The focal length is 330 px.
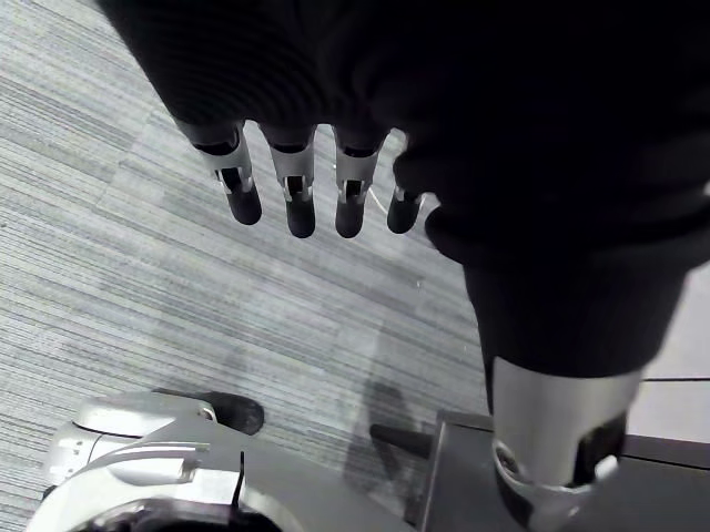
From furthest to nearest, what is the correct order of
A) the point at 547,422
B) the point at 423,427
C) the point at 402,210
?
the point at 423,427 > the point at 402,210 > the point at 547,422

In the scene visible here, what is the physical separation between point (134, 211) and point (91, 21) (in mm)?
357

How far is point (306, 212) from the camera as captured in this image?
187 mm

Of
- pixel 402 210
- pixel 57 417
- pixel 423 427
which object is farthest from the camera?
pixel 423 427

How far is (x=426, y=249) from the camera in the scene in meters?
0.746

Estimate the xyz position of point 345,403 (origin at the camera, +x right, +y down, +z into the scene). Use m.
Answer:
(-0.036, 0.237, 0.624)

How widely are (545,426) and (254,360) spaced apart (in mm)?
569

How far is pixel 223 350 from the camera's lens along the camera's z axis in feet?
1.863

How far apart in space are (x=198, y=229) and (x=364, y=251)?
310mm

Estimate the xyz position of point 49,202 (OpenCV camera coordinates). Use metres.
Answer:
(-0.491, -0.115, 0.519)

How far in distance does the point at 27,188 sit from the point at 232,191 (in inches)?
23.31

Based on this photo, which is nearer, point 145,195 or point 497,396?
point 497,396

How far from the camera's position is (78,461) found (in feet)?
0.768

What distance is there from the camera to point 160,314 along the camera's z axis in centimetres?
54.6

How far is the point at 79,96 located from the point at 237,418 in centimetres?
59.8

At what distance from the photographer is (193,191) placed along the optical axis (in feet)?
1.955

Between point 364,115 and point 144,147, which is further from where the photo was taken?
point 144,147

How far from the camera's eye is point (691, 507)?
212mm

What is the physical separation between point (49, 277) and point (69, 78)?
33.9 cm

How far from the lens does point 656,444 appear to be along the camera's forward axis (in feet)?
0.805

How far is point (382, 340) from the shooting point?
67.0cm

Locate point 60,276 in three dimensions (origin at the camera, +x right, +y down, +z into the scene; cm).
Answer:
(-46.2, 0.0, 50.8)

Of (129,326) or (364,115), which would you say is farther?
(129,326)
